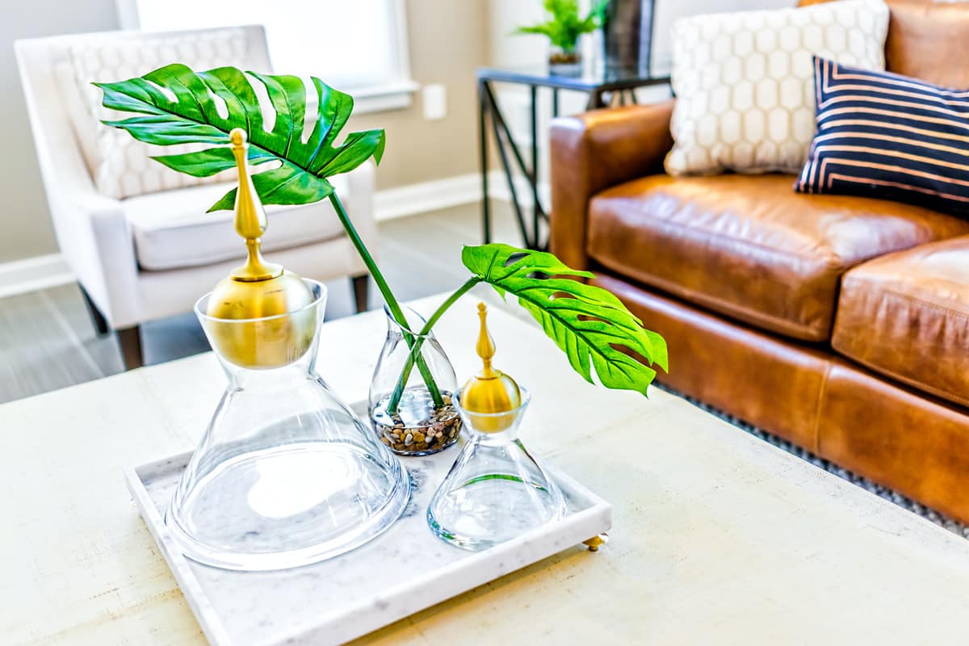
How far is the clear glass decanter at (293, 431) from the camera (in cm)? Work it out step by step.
Endpoints: (304, 278), (302, 566)
Physical span ≈ 25.7 cm
Apparent span = sqrt((304 - 302)^2 + (566 - 278)^2) = 288 px
Focal length ≈ 900 px
Depth = focal length * physical span / apparent span = 900 * 25.7 / 288 = 80.3 cm
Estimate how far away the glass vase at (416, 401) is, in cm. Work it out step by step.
Endpoints: (388, 306), (388, 446)
Physical span ≈ 14.5 cm
Apparent span = 446 - 306 = 140 px
Depth = focal length * physical span / apparent span = 900 * 14.5 / 140 = 93.2 cm
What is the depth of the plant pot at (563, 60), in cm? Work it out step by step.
Endpoints: (548, 62), (581, 62)
Physical span ≈ 9.0 cm
Apparent span = 581 - 548 = 33 px
Depth = focal length * physical span / apparent span = 900 * 9.0 / 33 = 245.5 cm
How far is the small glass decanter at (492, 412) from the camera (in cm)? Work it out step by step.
Endpoints: (479, 302), (556, 521)
Physical span ≈ 20.5 cm
Apparent span = sqrt((556 - 479)^2 + (521 - 302)^2) = 232 px
Depth = focal length * physical span / apparent span = 900 * 20.5 / 232 = 79.5 cm
